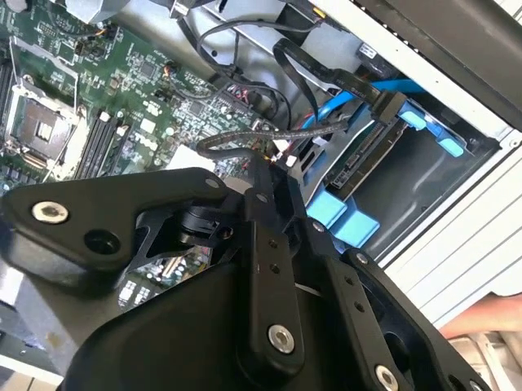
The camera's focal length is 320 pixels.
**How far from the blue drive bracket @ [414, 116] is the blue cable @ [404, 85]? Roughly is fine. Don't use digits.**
Two centimetres

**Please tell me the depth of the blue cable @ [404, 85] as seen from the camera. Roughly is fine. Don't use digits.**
Nineteen centimetres

